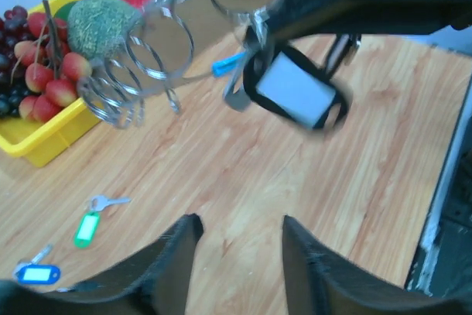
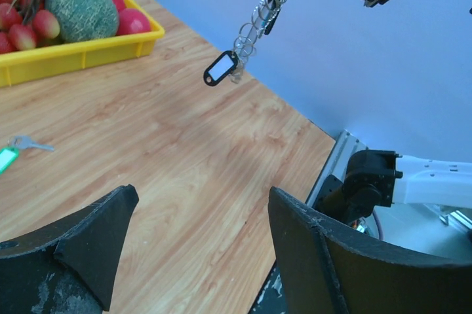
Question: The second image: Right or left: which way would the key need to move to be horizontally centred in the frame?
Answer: right

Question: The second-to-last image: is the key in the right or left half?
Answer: left

